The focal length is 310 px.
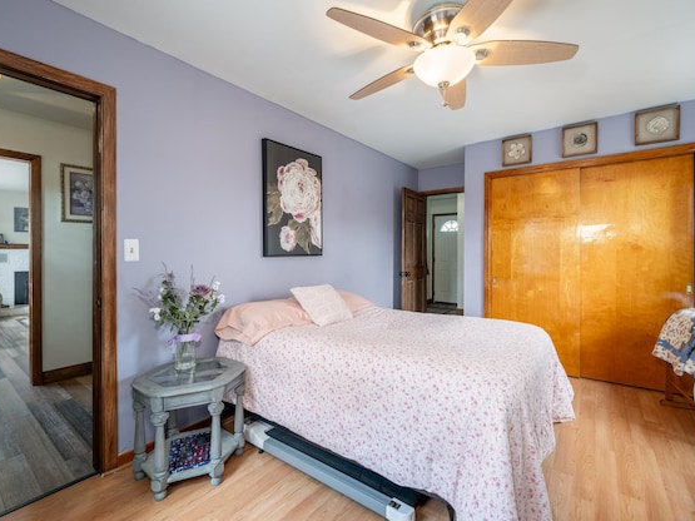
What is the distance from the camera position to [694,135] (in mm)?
2424

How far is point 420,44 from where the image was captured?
1.58 meters

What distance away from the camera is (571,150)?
2.94m

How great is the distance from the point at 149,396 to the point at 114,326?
531 millimetres

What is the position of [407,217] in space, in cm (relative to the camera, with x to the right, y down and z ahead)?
(81, -57, 412)

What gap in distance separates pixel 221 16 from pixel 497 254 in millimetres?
3170

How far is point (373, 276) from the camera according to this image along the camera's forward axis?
389 cm

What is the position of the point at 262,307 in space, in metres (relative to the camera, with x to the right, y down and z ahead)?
(-0.58, 0.32, 2.20)

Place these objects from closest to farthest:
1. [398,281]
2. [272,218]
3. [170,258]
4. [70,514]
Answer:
[70,514]
[170,258]
[272,218]
[398,281]

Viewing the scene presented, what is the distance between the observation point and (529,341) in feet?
5.76

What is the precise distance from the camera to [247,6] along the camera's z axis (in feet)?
5.33

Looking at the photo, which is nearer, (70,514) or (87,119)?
(70,514)

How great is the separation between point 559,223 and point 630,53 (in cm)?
157

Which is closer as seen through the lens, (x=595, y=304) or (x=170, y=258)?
(x=170, y=258)

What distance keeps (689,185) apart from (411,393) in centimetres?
309

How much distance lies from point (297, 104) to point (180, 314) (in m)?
1.93

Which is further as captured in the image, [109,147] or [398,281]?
[398,281]

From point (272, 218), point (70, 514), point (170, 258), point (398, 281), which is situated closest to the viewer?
point (70, 514)

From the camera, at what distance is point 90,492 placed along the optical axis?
1.68m

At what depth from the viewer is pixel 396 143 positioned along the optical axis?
3.58 metres

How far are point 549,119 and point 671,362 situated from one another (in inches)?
87.4

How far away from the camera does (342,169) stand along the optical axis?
11.1 feet

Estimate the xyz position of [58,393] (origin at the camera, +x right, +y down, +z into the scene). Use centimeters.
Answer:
(-248, 115, 284)
